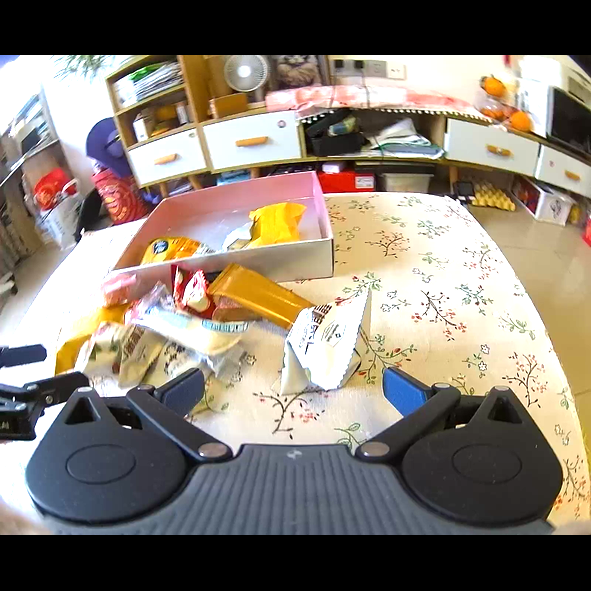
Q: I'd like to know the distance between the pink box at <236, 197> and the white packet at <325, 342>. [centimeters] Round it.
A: 32 cm
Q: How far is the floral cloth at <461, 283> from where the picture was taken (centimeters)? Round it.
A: 24 cm
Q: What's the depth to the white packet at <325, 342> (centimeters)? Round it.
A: 16 cm
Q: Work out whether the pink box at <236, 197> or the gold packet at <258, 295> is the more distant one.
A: The pink box
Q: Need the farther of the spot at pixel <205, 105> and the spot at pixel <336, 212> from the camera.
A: The spot at pixel <205, 105>
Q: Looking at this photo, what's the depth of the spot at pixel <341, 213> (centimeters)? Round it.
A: 36 cm
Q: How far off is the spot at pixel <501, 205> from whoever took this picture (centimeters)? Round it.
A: 91 cm
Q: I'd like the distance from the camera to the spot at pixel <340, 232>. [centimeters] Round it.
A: 33 cm
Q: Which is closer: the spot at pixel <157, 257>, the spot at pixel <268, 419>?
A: The spot at pixel <268, 419>
